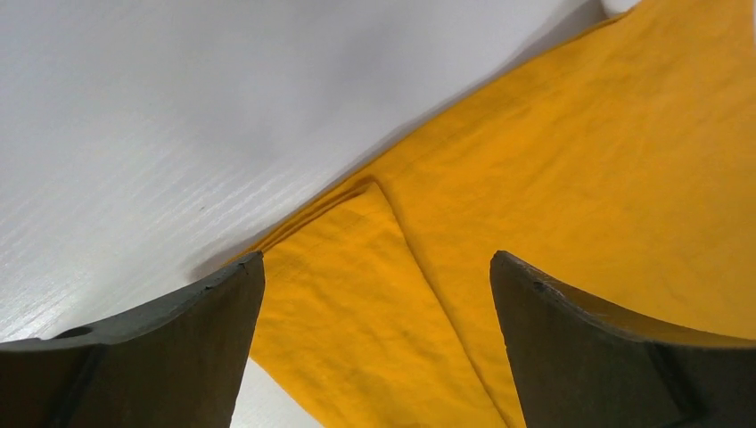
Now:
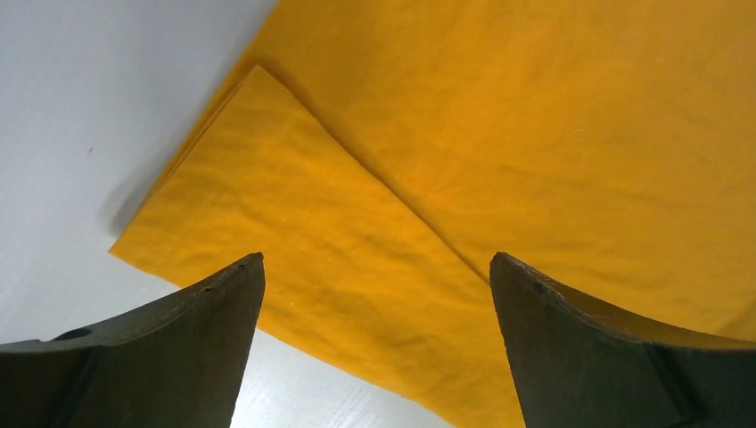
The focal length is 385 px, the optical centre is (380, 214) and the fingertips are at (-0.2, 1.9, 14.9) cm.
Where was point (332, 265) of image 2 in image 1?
[368, 349]
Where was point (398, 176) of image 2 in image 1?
[447, 289]
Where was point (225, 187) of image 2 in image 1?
[307, 268]
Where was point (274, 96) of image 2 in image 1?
[377, 208]
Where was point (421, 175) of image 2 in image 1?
[464, 292]
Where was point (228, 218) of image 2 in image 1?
[300, 294]
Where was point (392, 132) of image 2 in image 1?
[454, 254]
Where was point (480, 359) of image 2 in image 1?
out of view
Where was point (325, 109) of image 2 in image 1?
[411, 225]
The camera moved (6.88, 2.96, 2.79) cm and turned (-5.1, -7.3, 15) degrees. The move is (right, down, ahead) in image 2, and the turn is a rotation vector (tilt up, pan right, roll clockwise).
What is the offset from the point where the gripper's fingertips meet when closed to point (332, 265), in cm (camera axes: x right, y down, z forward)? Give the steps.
Match in image 1: (368, 349)
Lens distortion: small
With the camera's turn undone = (368, 349) rotated by (5.1, 7.3, -15) degrees = (447, 305)
Disparity in x = 447 - 332 = 115 px
Pixels from centre = 447 - 380 = 67 px
Depth = (focal length * move right - pixels from centre * move ahead) / disparity = (385 * 6.88 - 67 * 2.79) / 115 = (2648.8 - 186.93) / 115 = 2461.87 / 115 = 21.4 cm
Right of the camera = (x - centre x) * depth / focal length = (332 - 380) * 21.4 / 385 = -2.7 cm
Down from the camera = (y - centre y) * depth / focal length = (265 - 214) * 21.4 / 385 = 2.8 cm
Offset = (right, down, depth) - fingertips = (-2.7, 2.8, 21.4) - (-0.2, 1.9, 14.9) = (-2.5, 0.9, 6.5) cm
Between the fingers? no
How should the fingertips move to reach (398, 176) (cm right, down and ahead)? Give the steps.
Match in image 1: (447, 289)
Lens distortion: small
With the camera's turn undone = (447, 289) rotated by (5.1, 7.3, -15) degrees = (511, 229)
Disparity in x = 511 - 398 = 113 px
Pixels from centre = 511 - 380 = 131 px
Depth = (focal length * move right - pixels from centre * move ahead) / disparity = (385 * 6.88 - 131 * 2.79) / 113 = (2648.8 - 365.49) / 113 = 2283.31 / 113 = 20.2 cm
Right of the camera = (x - centre x) * depth / focal length = (398 - 380) * 20.2 / 385 = 0.9 cm
Down from the camera = (y - centre y) * depth / focal length = (176 - 214) * 20.2 / 385 = -2.0 cm
Offset = (right, down, depth) - fingertips = (0.9, -2.0, 20.2) - (-0.2, 1.9, 14.9) = (1.1, -3.9, 5.3) cm
Between the fingers? no
